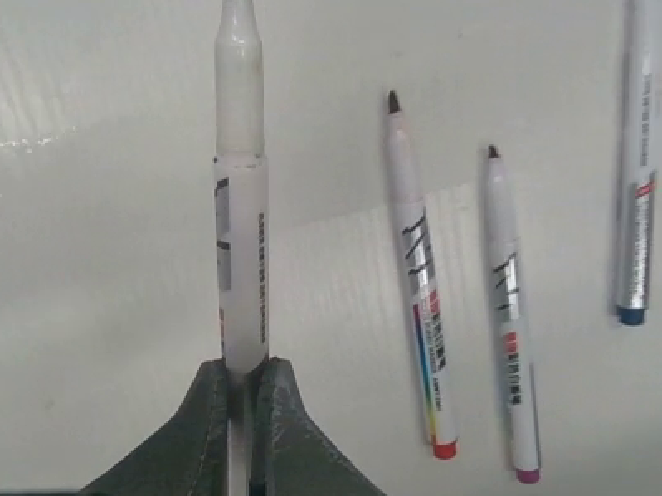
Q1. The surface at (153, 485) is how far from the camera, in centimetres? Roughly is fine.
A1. 8 centimetres

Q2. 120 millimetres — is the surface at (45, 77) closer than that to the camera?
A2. No

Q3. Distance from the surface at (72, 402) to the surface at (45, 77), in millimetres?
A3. 108 millimetres

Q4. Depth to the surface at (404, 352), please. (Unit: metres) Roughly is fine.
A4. 0.24 metres

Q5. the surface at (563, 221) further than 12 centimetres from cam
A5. Yes

